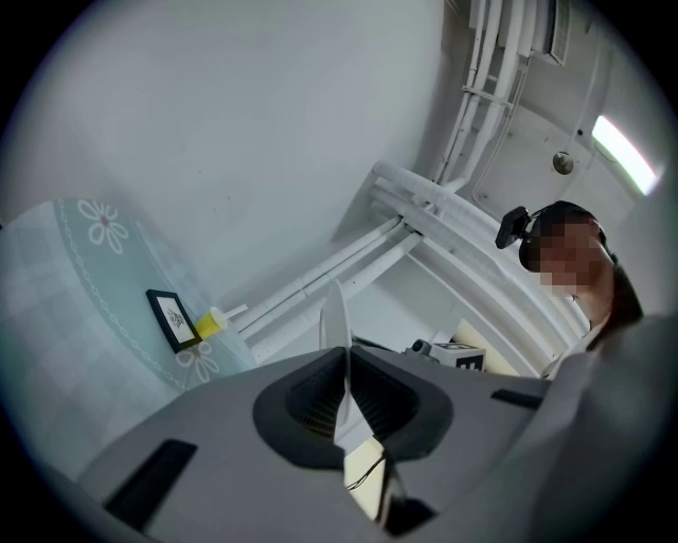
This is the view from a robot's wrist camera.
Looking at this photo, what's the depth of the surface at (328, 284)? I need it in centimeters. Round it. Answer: 84 centimeters
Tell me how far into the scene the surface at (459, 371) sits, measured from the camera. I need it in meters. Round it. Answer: 0.06 meters
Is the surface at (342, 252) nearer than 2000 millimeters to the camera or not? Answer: yes
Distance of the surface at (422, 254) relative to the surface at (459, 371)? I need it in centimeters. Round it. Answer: 132 centimeters
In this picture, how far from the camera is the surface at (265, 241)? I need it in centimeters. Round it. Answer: 86 centimeters
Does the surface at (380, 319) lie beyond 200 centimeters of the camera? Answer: no
